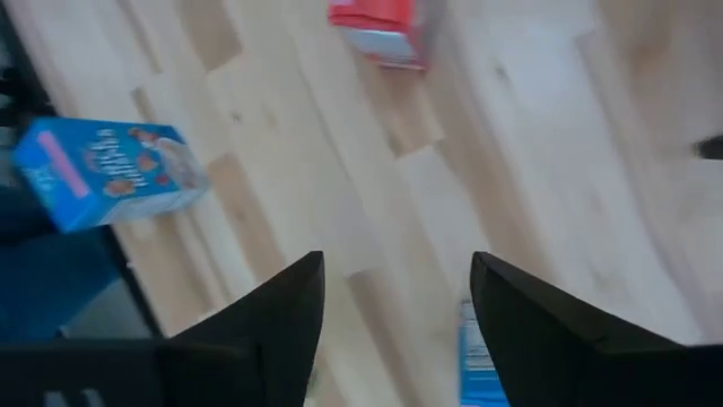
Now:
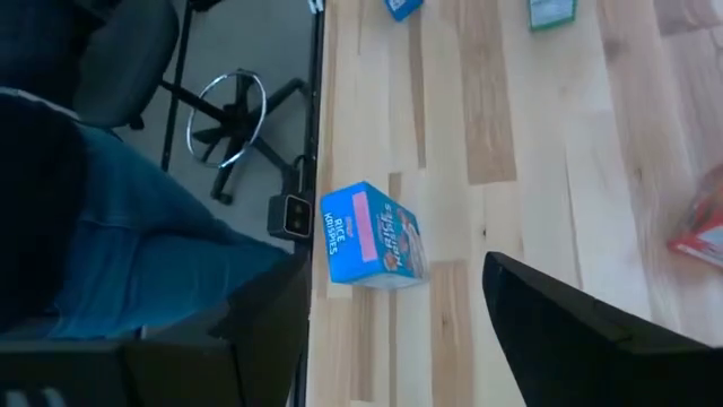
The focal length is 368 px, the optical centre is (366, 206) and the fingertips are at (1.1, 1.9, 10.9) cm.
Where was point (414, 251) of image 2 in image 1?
[173, 164]
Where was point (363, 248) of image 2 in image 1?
[72, 187]
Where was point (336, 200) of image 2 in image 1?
[25, 150]
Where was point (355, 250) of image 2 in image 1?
[68, 193]
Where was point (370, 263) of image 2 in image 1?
[87, 198]
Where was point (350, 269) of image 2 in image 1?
[74, 214]
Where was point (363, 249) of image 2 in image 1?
[73, 188]
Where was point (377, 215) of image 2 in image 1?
[82, 147]
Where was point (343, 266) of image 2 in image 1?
[68, 211]
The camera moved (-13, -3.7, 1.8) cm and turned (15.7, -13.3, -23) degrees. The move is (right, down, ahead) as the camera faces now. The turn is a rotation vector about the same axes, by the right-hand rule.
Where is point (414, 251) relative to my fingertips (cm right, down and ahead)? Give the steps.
Same point in image 1: (173, 164)
Lens distortion: small
Without the rotation = (173, 164) rotated by (-15.7, 13.3, 23) degrees = (281, 213)
Parallax in x = 281 - 414 = -133 px
Pixels from centre = 281 - 366 = -85 px
Depth = (focal length * move right - pixels from centre * move ahead) / parallax = (368 * (-13) - (-85) * 1.8) / (-133) = (-4784 - (-153)) / (-133) = -4631 / (-133) = 34.8 cm
Right of the camera = (x - centre x) * depth / focal length = (414 - 366) * 34.8 / 368 = 4.5 cm
Down from the camera = (y - centre y) * depth / focal length = (251 - 206) * 34.8 / 368 = 4.3 cm
From the fingertips = (right, down, depth) - fingertips = (4.5, 4.3, 34.8) - (1.1, 1.9, 10.9) = (3.4, 2.4, 23.9) cm
Is that point where the fingertips would close? no
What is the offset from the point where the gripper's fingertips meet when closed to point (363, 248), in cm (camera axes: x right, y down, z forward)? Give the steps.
Same point in image 1: (72, 187)
Lens distortion: small
Without the rotation = (72, 187) rotated by (-15.7, 13.3, 23) degrees = (200, 200)
Parallax in x = 200 - 363 = -163 px
Pixels from centre = 200 - 366 = -166 px
Depth = (focal length * move right - pixels from centre * move ahead) / parallax = (368 * (-13) - (-166) * 1.8) / (-163) = (-4784 - (-298.8)) / (-163) = -4485.2 / (-163) = 27.5 cm
Right of the camera = (x - centre x) * depth / focal length = (363 - 366) * 27.5 / 368 = -0.2 cm
Down from the camera = (y - centre y) * depth / focal length = (248 - 206) * 27.5 / 368 = 3.1 cm
From the fingertips = (right, down, depth) - fingertips = (-0.2, 3.1, 27.5) - (1.1, 1.9, 10.9) = (-1.3, 1.2, 16.6) cm
Is that point where the fingertips would close? no
